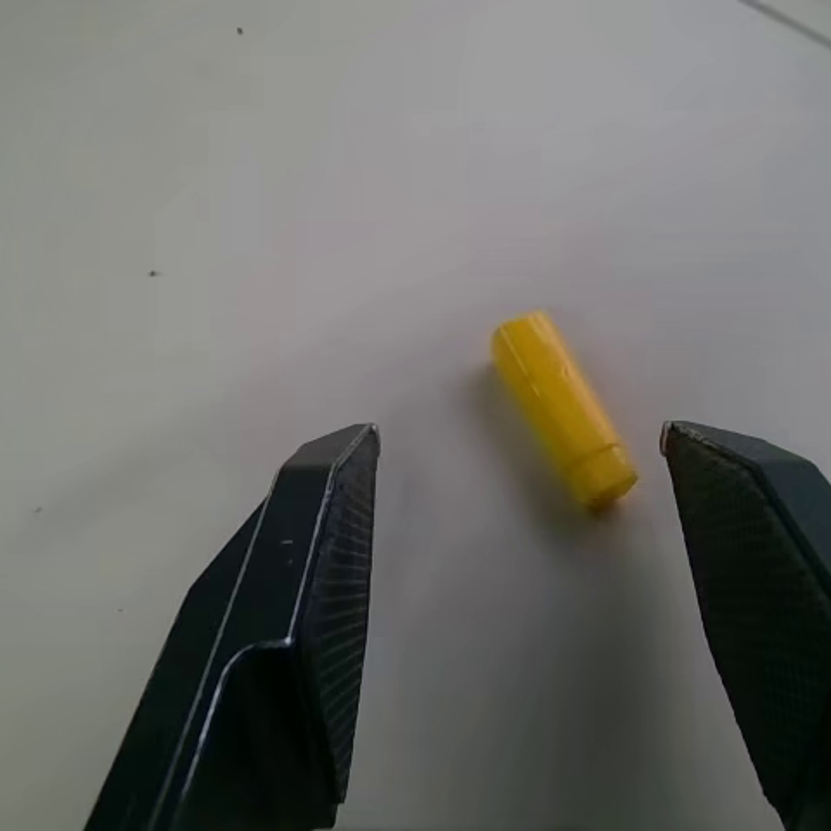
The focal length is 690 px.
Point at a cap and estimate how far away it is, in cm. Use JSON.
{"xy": [563, 407], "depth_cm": 11.3}
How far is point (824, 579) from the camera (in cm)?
6.1
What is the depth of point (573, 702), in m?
0.093
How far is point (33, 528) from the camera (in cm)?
11.1
